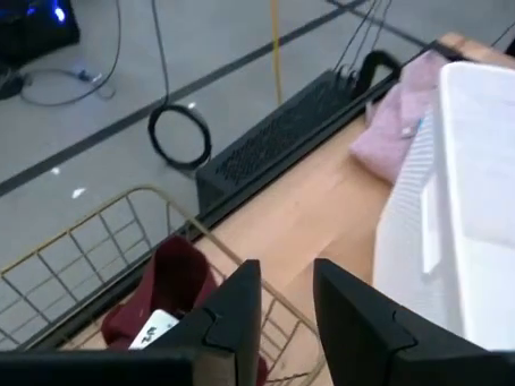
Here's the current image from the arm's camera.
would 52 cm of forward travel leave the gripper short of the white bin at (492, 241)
No
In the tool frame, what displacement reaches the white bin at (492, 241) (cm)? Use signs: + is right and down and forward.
+29, +14, +31
